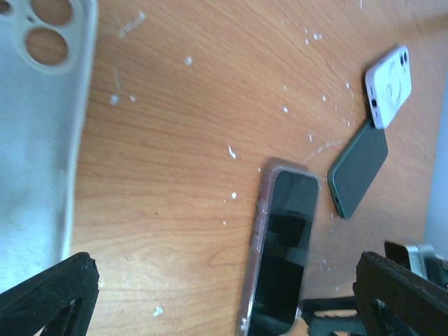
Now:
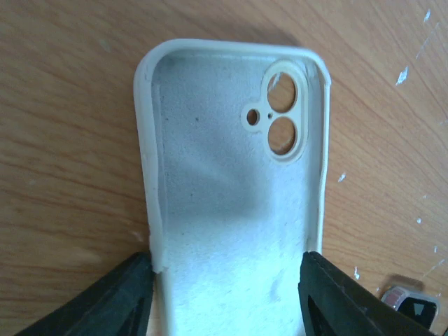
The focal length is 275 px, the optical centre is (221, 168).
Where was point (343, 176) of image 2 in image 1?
[189, 59]
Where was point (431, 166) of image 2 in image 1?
[284, 60]
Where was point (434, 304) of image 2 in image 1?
[314, 179]
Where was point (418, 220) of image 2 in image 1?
[285, 109]
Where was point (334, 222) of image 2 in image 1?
[193, 102]
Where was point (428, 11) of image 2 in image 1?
out of view
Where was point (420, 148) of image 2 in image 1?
[267, 42]
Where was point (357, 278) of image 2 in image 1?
[234, 157]
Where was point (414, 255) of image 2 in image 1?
[289, 141]
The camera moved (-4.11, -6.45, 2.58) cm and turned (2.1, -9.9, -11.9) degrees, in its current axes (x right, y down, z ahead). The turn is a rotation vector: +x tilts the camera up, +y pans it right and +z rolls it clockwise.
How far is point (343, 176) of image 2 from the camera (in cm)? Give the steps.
In image 1: (189, 59)
Lens distortion: small
Without the rotation = (189, 59) rotated by (-2.1, 9.9, 11.9) degrees = (258, 71)
Parallax in y = 71 - 176 = -105 px
Pixels from centre = 71 - 168 = -97 px
Depth = (focal length * move down - pixels from centre * move ahead) / parallax = (275 * (-6.45) - (-97) * 2.58) / (-105) = (-1773.75 - (-250.26)) / (-105) = -1523.49 / (-105) = 14.5 cm
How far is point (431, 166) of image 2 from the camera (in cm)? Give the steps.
In image 1: (284, 60)
Lens distortion: small
Without the rotation = (284, 60) rotated by (-2.1, 9.9, 11.9) degrees = (357, 86)
Parallax in y = 86 - 166 = -80 px
Pixels from centre = 86 - 168 = -82 px
Depth = (focal length * move down - pixels from centre * move ahead) / parallax = (275 * (-6.45) - (-82) * 2.58) / (-80) = (-1773.75 - (-211.56)) / (-80) = -1562.19 / (-80) = 19.5 cm
